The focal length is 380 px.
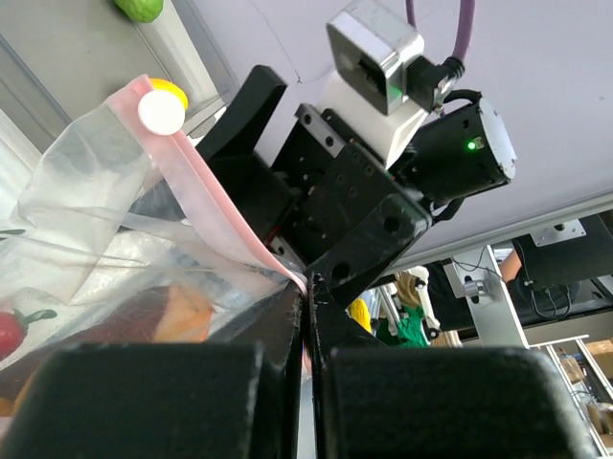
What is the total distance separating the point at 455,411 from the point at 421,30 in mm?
825

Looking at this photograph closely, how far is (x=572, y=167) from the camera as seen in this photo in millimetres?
760

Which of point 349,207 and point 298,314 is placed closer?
point 298,314

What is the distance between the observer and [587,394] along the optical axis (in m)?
3.92

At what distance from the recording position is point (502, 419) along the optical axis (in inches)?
1.20

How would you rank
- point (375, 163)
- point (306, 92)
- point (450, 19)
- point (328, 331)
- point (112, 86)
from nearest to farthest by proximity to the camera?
1. point (328, 331)
2. point (375, 163)
3. point (112, 86)
4. point (450, 19)
5. point (306, 92)

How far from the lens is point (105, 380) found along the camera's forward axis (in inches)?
1.28

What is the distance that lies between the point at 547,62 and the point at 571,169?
0.728 ft

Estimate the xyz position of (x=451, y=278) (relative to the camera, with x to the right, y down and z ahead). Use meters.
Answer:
(0.402, 0.131, 1.059)

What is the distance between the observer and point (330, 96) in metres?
0.22

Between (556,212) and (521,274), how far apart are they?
0.694ft

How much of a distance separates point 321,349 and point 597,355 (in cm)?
519.4

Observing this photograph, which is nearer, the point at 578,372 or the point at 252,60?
the point at 252,60

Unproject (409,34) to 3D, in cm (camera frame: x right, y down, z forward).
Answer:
(4.5, -8.9, 16.8)

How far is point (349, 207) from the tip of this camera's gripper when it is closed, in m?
0.07

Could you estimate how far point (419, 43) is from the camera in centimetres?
16.9

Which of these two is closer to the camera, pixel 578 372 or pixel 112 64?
pixel 112 64

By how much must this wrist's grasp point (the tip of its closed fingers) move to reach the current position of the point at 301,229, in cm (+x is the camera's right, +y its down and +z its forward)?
(-0.3, -2.0, 7.2)

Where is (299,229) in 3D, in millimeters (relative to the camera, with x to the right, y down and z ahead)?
(-6, -2, 221)

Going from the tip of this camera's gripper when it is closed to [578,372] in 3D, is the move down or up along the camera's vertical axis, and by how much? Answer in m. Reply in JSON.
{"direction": "down", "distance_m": 1.511}

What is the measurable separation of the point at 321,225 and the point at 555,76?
72.7 cm

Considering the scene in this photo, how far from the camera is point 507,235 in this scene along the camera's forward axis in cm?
83.3

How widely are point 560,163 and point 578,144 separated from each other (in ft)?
0.15

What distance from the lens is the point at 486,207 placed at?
834mm

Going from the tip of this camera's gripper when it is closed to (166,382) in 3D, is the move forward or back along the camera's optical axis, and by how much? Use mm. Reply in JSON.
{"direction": "back", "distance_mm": 117}

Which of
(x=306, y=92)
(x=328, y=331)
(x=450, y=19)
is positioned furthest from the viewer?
(x=306, y=92)

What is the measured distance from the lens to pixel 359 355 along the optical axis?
0.04m
